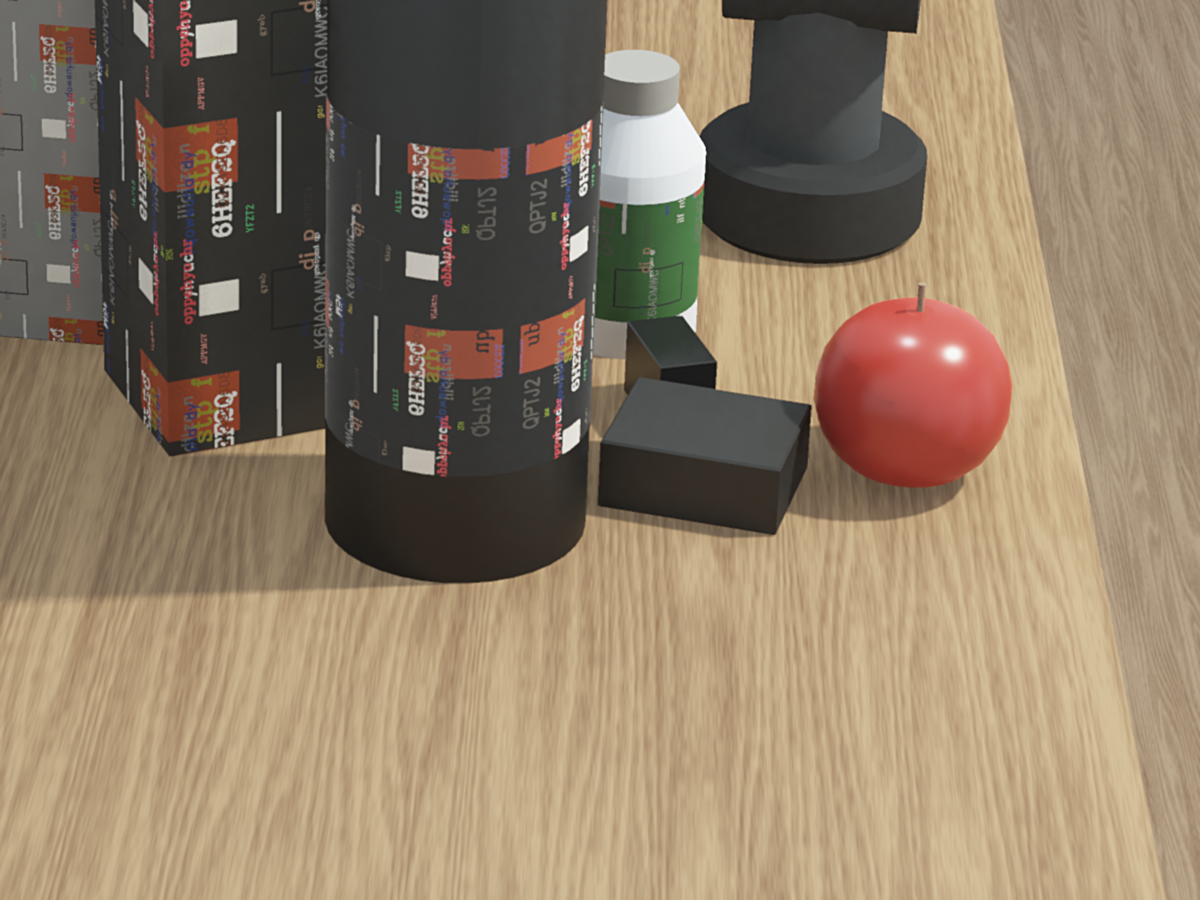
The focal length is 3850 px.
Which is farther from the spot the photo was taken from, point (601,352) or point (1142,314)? From the camera's viewpoint, the farther of point (601,352) and point (1142,314) is point (1142,314).
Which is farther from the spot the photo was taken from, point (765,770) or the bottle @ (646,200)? From the camera's viewpoint, the farther of point (765,770) and the bottle @ (646,200) is the bottle @ (646,200).
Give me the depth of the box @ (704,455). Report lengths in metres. From where the picture was taken, the box @ (704,455) is about 1.29m away.
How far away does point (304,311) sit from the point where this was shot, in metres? From the viewpoint of this photo, point (304,311) is 1.32m away.
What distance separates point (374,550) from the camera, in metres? In this image, the depth of point (374,550) is roughly 1.26m.
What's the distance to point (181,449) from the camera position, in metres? The distance from the camera to point (181,449) comes out to 1.33m.
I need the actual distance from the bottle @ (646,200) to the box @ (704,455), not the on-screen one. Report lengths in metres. Measured point to point, the bottle @ (646,200) and the box @ (704,455) are 0.13m apart.
